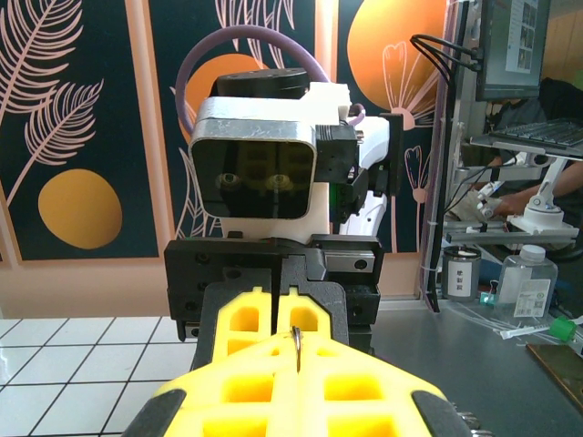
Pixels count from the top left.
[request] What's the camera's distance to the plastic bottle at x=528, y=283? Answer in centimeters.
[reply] 73.3 centimeters or so.
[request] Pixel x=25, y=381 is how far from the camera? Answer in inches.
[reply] It's about 23.7 inches away.
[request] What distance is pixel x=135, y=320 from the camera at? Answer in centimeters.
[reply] The depth is 77.1 centimeters.
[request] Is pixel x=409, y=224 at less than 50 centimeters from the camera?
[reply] Nope.
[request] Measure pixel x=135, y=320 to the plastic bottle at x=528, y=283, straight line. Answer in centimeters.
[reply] My estimate is 82.8 centimeters.
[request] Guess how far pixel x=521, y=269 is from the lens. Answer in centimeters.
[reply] Close to 72.6 centimeters.
